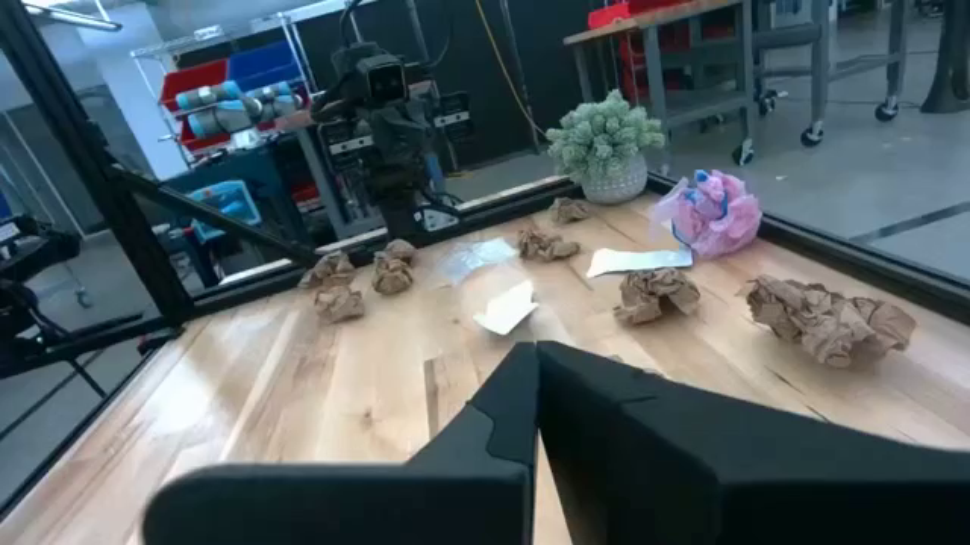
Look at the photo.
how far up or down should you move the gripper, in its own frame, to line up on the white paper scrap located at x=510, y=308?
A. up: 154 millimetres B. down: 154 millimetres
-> B. down: 154 millimetres
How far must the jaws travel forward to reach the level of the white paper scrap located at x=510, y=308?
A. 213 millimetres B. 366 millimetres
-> B. 366 millimetres
